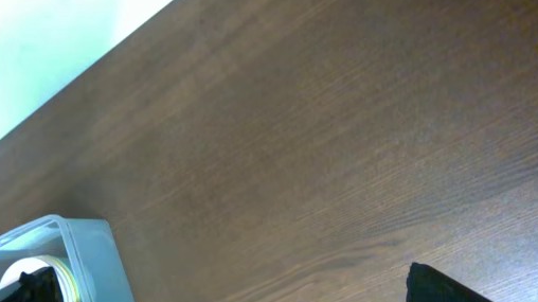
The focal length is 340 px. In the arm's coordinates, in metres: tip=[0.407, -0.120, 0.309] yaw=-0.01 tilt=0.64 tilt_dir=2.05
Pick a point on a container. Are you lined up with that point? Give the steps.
Container: pixel (76, 240)
Spot straight below the gripper: (319, 224)
Gap right in the picture ≈ -0.269 m
Gap up in the picture ≈ -0.021 m
Picture right, in the arm's axes = (cos(yaw), sin(yaw)) = (cos(-0.01), sin(-0.01)) = (1.000, -0.010)
Picture up, in the arm's axes = (-sin(yaw), cos(yaw)) = (0.010, 1.000)
Move = gap right × picture right + gap up × picture up = -0.269 × (1.000, -0.010) + (-0.021) × (0.010, 1.000) = (-0.269, -0.018) m
New position = tip + move = (0.407, -0.120) + (-0.269, -0.018) = (0.138, -0.138) m
Length of the move = √((-0.269)² + (-0.018)²) = 0.270 m
Lined up (within 0.02 m)? 0.270 ≥ 0.02, so no
